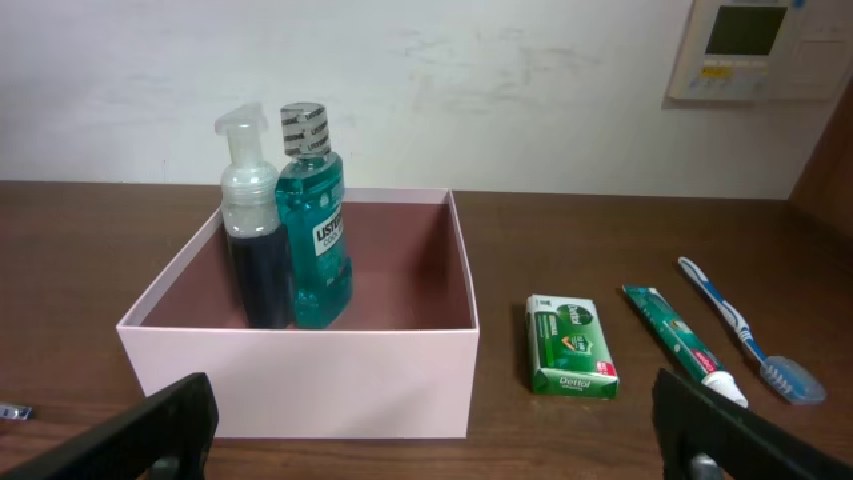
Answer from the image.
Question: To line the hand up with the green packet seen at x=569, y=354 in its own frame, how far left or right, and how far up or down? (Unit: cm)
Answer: right: 10.4 cm and down: 13.2 cm

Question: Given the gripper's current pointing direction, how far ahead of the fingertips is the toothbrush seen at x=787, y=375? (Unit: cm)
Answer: around 17.4 cm

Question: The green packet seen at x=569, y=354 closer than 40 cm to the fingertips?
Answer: yes

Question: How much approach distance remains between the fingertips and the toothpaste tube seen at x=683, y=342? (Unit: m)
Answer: around 0.201 m

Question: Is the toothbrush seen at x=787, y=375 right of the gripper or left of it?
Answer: right

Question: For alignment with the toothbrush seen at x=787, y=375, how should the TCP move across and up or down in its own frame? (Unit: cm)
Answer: right: 26.5 cm and down: 15.0 cm

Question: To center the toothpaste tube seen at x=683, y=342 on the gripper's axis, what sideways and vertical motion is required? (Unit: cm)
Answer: right: 20.2 cm and down: 14.1 cm

